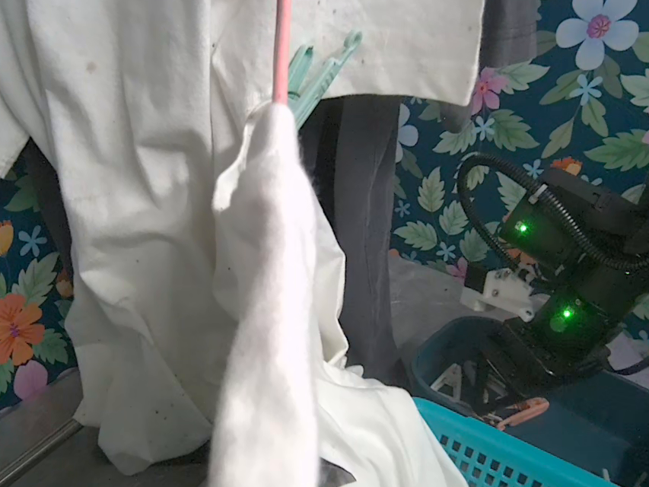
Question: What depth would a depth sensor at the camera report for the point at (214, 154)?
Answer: Around 0.338 meters

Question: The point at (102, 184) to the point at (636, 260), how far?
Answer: Around 0.414 meters

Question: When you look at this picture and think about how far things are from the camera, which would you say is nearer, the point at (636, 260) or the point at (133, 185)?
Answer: The point at (133, 185)

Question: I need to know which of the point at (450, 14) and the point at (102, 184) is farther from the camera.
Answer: The point at (102, 184)

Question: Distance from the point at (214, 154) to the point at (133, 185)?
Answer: Around 0.075 meters

